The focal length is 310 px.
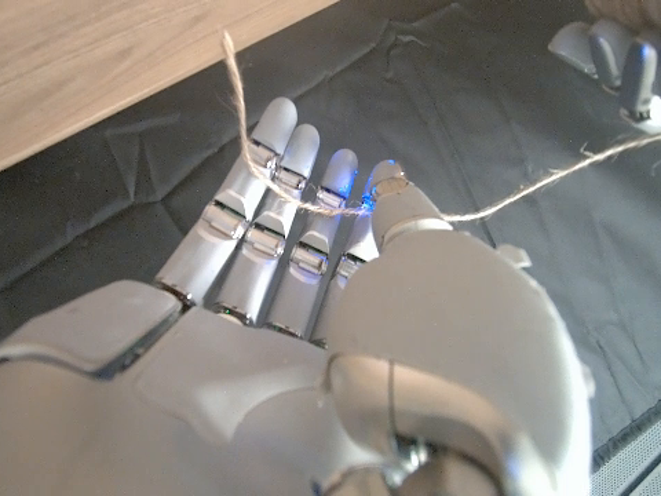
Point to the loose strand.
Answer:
(568,171)

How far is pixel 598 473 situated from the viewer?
1.945 ft

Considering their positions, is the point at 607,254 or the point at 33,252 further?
the point at 607,254

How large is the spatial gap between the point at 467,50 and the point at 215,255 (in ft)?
1.774

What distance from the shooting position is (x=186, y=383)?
56mm

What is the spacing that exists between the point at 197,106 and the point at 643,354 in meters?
0.845

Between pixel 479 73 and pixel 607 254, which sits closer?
pixel 479 73

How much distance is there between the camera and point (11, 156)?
1.001ft

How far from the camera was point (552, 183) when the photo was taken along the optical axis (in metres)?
0.542

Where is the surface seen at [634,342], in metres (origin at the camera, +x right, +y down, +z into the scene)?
(0.539, 0.158, 0.607)

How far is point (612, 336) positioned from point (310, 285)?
0.704 metres

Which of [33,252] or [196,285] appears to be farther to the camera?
[33,252]

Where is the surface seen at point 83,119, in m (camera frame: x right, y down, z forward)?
(-0.284, -0.136, 0.326)

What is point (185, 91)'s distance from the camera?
37.8 cm

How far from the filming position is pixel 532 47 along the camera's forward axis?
20.91 inches

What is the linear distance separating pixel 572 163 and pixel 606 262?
174mm

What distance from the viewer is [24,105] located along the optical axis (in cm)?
25.9

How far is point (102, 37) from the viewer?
251mm
